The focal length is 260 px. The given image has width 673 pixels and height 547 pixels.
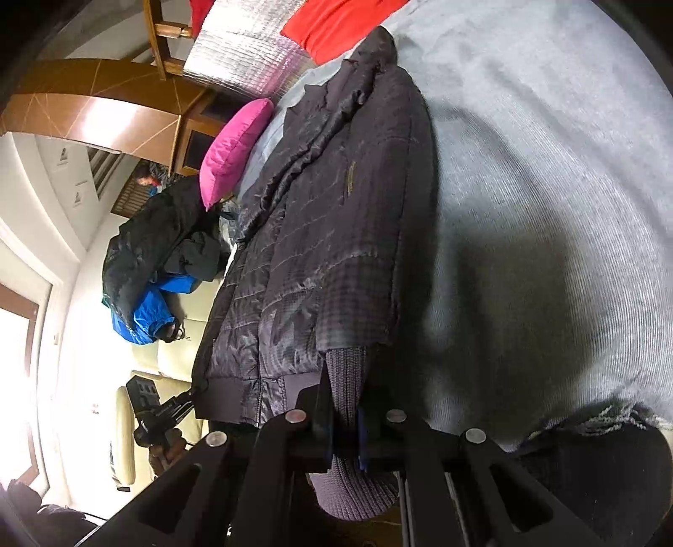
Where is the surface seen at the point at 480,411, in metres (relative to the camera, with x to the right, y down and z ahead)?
(0.062, 0.052, 0.096)

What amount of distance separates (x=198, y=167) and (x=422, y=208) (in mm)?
1367

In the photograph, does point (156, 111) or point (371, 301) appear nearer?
point (371, 301)

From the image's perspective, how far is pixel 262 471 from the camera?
53 millimetres

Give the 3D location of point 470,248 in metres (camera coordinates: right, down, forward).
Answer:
(0.065, -0.023, 0.117)

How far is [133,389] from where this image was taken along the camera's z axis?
13.13 inches

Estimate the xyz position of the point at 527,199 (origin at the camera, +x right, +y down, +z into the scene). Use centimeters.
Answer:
(9.1, -4.6, 9.6)

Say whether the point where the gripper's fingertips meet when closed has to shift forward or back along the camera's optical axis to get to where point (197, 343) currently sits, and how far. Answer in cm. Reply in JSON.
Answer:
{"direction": "forward", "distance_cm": 73.3}

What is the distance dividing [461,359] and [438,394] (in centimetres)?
2.0

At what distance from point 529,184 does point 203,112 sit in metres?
1.263

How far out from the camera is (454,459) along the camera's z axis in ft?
0.202

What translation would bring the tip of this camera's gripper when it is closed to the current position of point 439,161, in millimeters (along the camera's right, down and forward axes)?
(64, -125, 19)

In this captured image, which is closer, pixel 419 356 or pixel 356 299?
pixel 356 299

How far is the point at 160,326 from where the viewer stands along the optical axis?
77.3cm

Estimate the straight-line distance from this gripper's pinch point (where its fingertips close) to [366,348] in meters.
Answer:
0.041

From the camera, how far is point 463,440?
0.064 meters

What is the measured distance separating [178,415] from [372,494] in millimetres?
456

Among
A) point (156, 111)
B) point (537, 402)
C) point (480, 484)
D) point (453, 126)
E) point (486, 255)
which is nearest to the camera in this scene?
point (480, 484)

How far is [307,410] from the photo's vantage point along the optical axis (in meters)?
0.085

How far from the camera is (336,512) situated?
84mm

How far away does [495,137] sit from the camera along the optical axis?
11.3 centimetres

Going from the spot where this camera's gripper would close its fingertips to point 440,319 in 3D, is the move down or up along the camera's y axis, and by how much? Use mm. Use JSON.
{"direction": "up", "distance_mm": 24}

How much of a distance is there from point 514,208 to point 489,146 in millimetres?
47

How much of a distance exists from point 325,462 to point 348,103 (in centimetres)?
29.1

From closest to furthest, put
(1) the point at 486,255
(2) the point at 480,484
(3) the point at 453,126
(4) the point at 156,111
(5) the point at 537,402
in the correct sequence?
(2) the point at 480,484 < (5) the point at 537,402 < (1) the point at 486,255 < (3) the point at 453,126 < (4) the point at 156,111

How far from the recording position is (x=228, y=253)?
892mm
